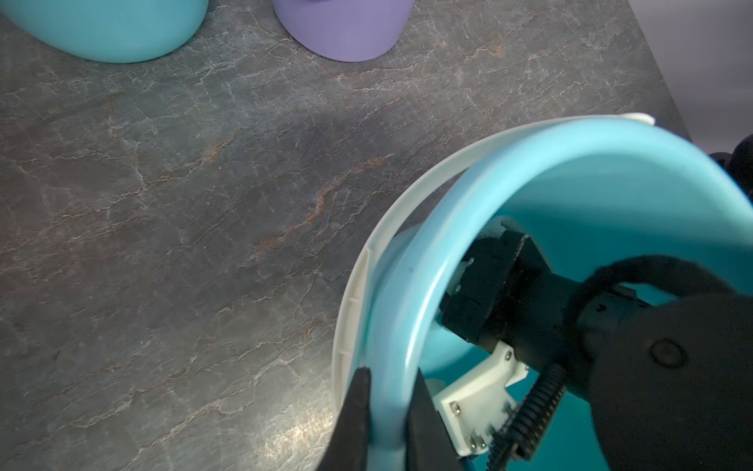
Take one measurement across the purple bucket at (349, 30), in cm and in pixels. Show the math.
Real size ≈ 12.5 cm
Edge pixels: (287, 31), (401, 31)
Size in pixels = 401 − 287 = 114 px
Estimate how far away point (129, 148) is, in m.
0.245
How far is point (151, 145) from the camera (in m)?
0.249
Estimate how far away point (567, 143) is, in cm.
8.5
